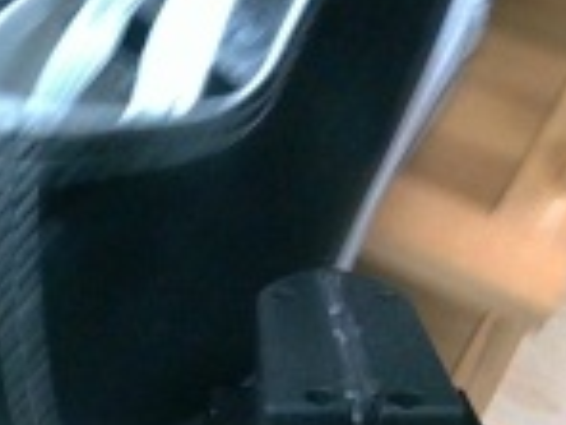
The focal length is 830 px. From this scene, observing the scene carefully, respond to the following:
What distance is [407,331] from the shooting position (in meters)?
0.096

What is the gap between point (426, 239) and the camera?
0.641ft

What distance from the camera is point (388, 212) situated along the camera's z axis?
20.0 centimetres

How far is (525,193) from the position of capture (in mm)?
207

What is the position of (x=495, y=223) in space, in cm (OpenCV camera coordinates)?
(4.9, 0.3, 19.8)

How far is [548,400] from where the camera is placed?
0.383 m

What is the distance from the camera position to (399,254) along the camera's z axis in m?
0.197

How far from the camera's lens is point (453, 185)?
21.1 cm

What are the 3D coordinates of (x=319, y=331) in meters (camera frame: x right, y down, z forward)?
(0.004, 0.014, 0.095)

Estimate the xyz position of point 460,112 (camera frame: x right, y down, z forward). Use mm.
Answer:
(47, -26, 229)

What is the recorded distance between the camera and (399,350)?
3.57 inches

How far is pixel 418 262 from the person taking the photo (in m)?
0.195
